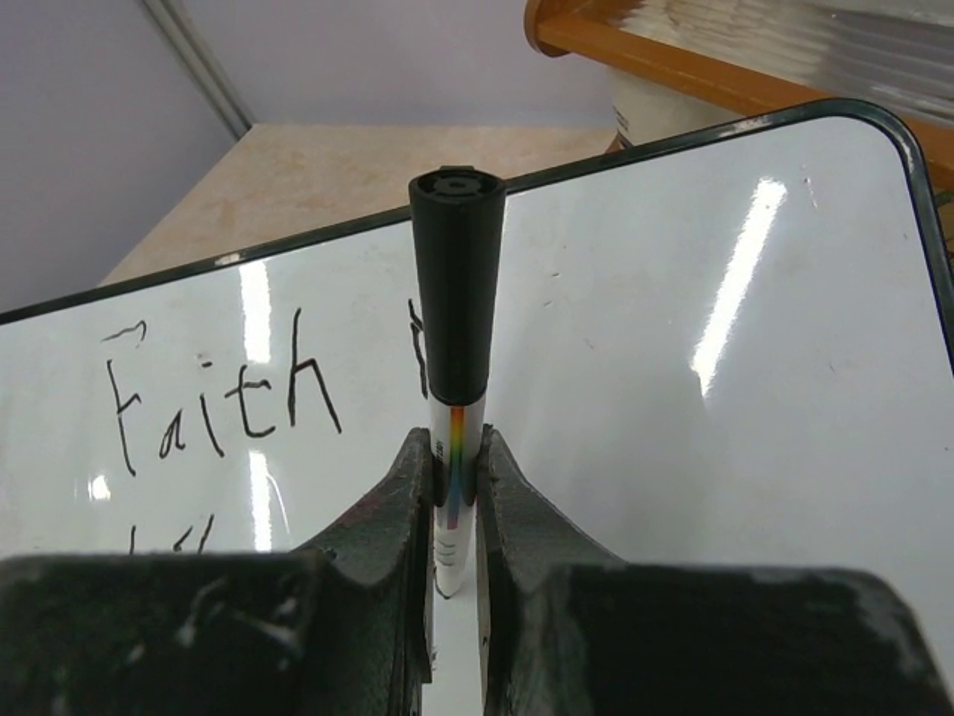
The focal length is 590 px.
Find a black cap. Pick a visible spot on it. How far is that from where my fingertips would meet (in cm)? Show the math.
Where the fingertips would meet: pixel (462, 442), depth ~ 14.9 cm
Black cap: pixel (455, 200), depth ~ 7.6 cm
Ahead = object depth - fingertip depth = 7.6 - 14.9 = -7.3 cm
Right of the fingertips ~ 0.1 cm
Down from the fingertips ~ -4.1 cm
Total distance = sqrt(ahead**2 + right**2 + down**2) = sqrt((-7.3)**2 + 0.1**2 + (-4.1)**2) = 8.4 cm
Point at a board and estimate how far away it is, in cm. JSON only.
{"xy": [723, 387], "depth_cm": 18.8}
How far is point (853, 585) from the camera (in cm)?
3.3
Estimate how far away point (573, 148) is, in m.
0.523
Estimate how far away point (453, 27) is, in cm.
53.6
